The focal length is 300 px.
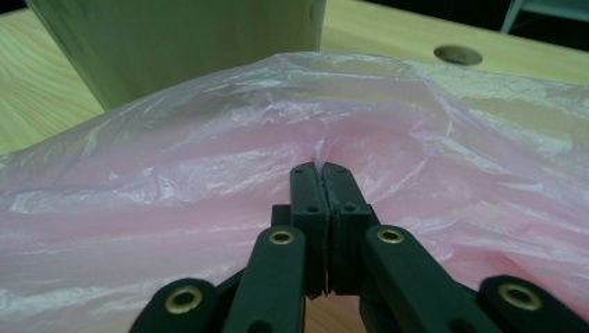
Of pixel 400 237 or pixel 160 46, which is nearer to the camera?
pixel 400 237

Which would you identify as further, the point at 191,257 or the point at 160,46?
the point at 160,46

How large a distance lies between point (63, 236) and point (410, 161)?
18.2 centimetres

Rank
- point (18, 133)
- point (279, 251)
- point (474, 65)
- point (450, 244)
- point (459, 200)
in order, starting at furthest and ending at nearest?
point (474, 65) > point (18, 133) > point (459, 200) > point (450, 244) > point (279, 251)

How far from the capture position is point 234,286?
0.211 feet

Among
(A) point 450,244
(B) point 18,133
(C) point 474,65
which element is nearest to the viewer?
(A) point 450,244

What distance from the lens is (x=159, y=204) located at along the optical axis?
0.157m

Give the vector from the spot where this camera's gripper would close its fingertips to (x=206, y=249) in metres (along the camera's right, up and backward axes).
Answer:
(-0.049, -0.031, -0.025)

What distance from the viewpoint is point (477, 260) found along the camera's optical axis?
0.127 metres

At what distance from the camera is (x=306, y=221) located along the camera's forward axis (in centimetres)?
7.8

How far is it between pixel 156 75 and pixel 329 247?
6.01 inches

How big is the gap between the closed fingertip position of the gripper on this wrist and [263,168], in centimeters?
5.5

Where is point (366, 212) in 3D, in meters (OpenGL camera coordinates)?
(0.019, -0.012, -0.078)

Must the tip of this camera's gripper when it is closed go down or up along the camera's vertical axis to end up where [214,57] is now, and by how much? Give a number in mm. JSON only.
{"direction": "up", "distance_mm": 73}

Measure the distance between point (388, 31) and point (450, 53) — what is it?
0.079 meters

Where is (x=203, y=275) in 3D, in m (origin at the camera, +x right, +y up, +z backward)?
(-0.037, -0.045, -0.124)

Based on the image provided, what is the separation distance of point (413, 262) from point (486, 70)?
1.039 feet

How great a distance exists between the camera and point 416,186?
15.7 cm

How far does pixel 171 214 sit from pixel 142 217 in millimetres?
15

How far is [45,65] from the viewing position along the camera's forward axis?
1.063ft

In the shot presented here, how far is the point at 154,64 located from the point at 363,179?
5.29 inches

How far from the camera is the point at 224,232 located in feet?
0.480

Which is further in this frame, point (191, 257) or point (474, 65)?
point (474, 65)

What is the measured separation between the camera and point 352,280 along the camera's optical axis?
0.080 metres

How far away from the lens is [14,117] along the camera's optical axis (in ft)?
0.848

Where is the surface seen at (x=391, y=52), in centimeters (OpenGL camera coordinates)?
(10.7, 12.6, -33.0)

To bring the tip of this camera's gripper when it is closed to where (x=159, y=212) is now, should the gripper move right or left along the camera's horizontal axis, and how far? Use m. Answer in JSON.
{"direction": "left", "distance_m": 0.078}
